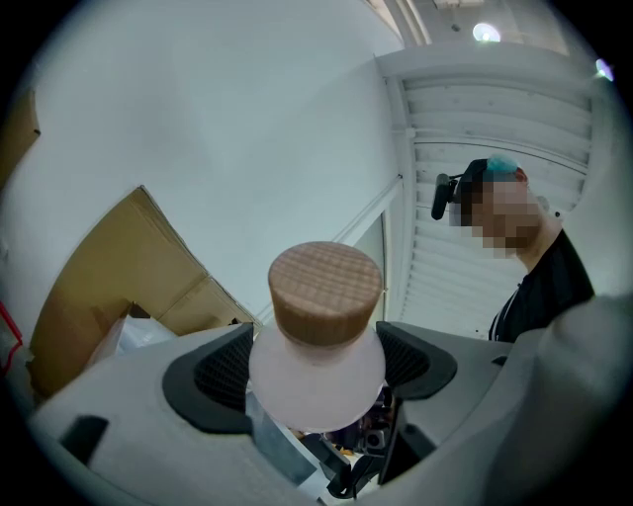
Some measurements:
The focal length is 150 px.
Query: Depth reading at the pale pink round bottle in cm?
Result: I'd estimate 6.4 centimeters.
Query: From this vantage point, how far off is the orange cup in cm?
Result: I can't tell, because I don't see any orange cup.
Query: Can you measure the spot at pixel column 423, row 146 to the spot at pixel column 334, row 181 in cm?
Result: Close to 132.7 centimeters.
